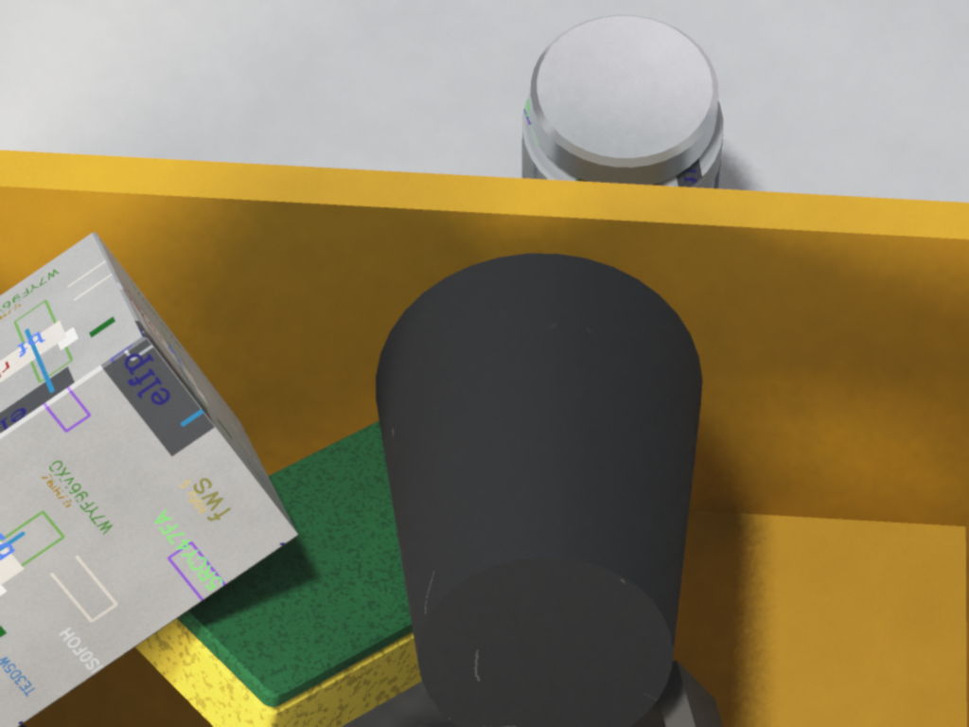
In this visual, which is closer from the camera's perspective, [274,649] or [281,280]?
[274,649]

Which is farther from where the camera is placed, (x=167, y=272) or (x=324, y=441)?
(x=324, y=441)

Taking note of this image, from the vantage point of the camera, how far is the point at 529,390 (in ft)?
2.76

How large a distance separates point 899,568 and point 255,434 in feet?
0.69

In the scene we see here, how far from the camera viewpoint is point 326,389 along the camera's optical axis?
1.02 metres

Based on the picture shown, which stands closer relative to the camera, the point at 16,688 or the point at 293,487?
the point at 16,688

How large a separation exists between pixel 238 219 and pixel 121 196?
3.4 centimetres

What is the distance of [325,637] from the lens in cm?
88.9

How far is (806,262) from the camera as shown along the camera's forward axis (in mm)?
937

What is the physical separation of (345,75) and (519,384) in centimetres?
34.1

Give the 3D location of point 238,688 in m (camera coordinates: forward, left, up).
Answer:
(0.881, 0.066, -0.088)

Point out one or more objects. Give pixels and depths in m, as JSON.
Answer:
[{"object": "cup", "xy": [541, 487], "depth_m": 0.816}]

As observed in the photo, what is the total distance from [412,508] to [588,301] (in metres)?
0.08

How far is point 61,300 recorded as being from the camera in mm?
858

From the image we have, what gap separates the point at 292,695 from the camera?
87.7 centimetres

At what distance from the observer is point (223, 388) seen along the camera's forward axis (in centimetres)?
102.1

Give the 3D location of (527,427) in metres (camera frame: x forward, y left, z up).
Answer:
(0.832, -0.011, -0.016)

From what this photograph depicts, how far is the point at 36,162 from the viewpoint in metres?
0.94
